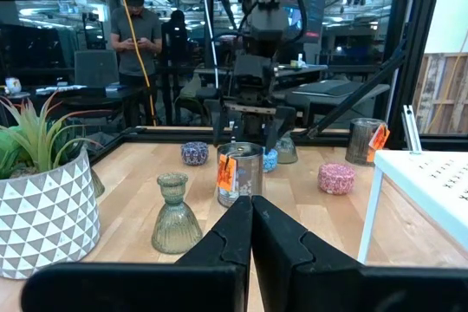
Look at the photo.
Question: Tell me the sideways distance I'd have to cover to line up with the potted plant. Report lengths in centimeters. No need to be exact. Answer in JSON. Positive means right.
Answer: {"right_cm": -21}

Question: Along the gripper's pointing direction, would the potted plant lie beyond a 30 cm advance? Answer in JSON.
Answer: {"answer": false}

